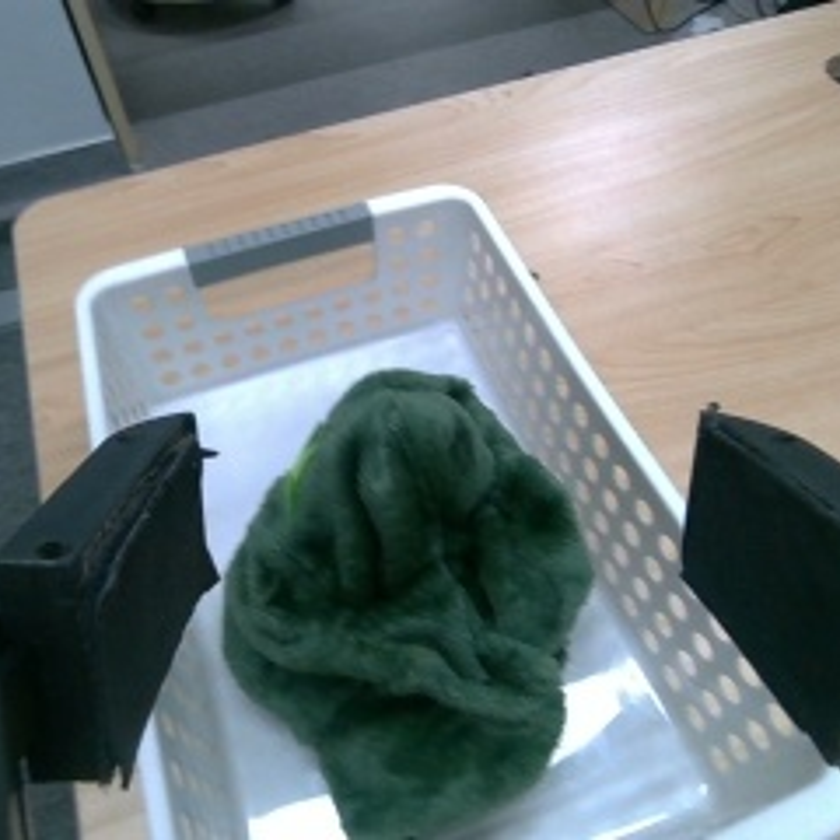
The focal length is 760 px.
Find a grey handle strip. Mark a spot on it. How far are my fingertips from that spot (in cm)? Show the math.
Where the fingertips would meet: at (432, 470), depth ≈ 11.4 cm
Grey handle strip: at (327, 232), depth ≈ 31.8 cm
Ahead = object depth - fingertip depth = 31.8 - 11.4 = 20.4 cm
Right of the fingertips ≈ -2.7 cm
Down from the fingertips ≈ -8.6 cm
Distance = √(ahead² + right² + down²) = √(20.4² + (-2.7)² + (-8.6)²) = 22.3 cm
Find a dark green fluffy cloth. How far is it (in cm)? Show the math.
Pixel: (407, 589)
Edge pixels: (304, 453), (538, 776)
Apparent size = √((538 - 304)² + (776 - 453)²) = 399 px
Actual size ≈ 11.8 cm
Depth = focal length × actual size / apparent size = 760 × 11.8 / 399 = 22.5 cm
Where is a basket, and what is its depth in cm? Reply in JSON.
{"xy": [684, 761], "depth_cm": 25.6}
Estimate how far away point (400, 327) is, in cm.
36.9
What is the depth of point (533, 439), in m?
0.318
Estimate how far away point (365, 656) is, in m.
0.214
